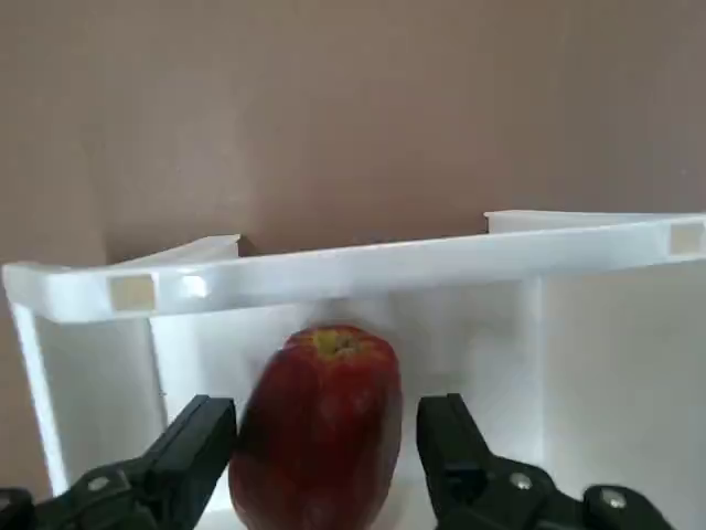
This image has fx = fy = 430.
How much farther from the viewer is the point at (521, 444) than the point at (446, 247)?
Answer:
Approx. 0.132 m
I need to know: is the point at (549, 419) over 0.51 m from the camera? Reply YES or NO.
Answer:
NO
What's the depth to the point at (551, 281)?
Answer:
Approx. 0.216 m
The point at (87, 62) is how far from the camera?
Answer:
Approx. 0.184 m
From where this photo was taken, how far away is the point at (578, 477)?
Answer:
Approx. 0.208 m
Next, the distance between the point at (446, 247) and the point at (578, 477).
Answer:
Approx. 0.176 m
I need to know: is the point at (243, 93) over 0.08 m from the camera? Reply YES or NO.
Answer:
YES
